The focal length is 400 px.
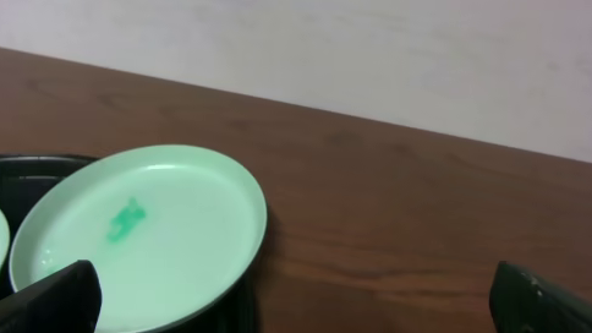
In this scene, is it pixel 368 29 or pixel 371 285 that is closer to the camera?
pixel 371 285

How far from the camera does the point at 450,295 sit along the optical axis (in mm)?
334

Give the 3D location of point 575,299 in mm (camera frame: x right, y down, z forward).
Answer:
(56, 26, 81)

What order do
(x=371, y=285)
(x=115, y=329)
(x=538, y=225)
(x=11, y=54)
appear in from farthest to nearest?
(x=11, y=54), (x=538, y=225), (x=371, y=285), (x=115, y=329)

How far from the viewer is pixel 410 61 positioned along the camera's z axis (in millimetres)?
559

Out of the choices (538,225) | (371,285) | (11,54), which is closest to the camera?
(371,285)

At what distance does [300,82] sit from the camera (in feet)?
1.974

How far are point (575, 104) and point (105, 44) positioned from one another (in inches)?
27.86

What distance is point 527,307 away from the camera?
0.089 metres

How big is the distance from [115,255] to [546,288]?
283 mm

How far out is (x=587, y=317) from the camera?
0.244 feet

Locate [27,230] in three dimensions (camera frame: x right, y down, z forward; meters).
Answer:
(-0.199, 0.047, 0.290)

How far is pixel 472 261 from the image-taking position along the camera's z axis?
14.70 inches

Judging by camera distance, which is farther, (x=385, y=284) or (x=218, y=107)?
(x=218, y=107)

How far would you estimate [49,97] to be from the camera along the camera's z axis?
52.2cm

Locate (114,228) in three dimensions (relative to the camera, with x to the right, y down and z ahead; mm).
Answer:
(-144, 49, 314)

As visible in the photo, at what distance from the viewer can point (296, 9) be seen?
548mm

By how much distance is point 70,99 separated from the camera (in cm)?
52.4

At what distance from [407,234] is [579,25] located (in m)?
0.370

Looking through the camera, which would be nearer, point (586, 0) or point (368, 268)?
point (368, 268)

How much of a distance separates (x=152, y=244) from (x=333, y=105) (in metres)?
0.382

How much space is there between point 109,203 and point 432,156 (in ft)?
1.308

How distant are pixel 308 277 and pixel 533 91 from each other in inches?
17.25
